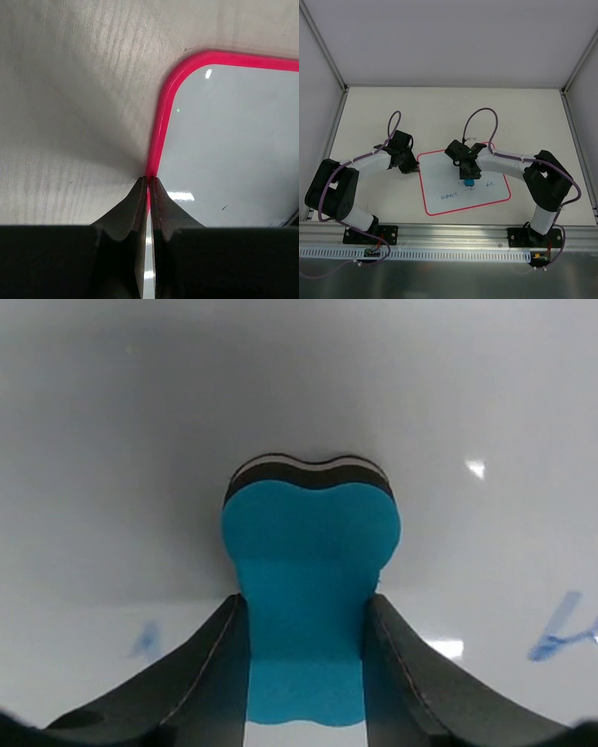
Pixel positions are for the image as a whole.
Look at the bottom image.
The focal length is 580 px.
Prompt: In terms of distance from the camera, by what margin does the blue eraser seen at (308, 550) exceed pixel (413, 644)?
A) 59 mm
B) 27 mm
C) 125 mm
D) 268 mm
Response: B

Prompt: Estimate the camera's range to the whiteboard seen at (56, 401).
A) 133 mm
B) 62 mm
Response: A

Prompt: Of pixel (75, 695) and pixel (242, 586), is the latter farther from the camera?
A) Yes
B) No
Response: B

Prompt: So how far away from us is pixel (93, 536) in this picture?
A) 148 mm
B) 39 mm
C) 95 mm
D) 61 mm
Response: A

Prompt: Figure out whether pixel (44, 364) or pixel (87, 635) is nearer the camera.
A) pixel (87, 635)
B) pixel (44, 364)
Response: B

